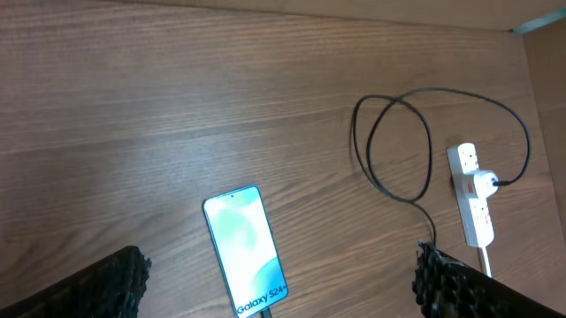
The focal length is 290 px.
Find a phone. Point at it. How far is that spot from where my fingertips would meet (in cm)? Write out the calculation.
Where the fingertips would meet: at (280, 261), depth ~ 9.5 cm
Phone: at (234, 211), depth ~ 36.7 cm
Forward = object depth - fingertip depth = 36.7 - 9.5 = 27.2 cm
Right of the fingertips ~ -6.1 cm
Down from the fingertips ~ 3.3 cm
Straight-line distance = sqrt(forward**2 + right**2 + down**2) = sqrt(27.2**2 + (-6.1)**2 + 3.3**2) = 28.1 cm
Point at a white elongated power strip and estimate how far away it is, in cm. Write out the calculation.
Position in the image: (462, 155)
Edge pixels: (460, 146), (482, 248)
Size in pixels = sqrt((482 - 460)**2 + (248 - 146)**2) = 104 px
Real size ~ 20.7 cm
Depth = focal length * real size / size in pixels = 290 * 20.7 / 104 = 57.7 cm
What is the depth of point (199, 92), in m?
0.373
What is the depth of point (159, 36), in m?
0.358
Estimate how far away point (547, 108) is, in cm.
76.1
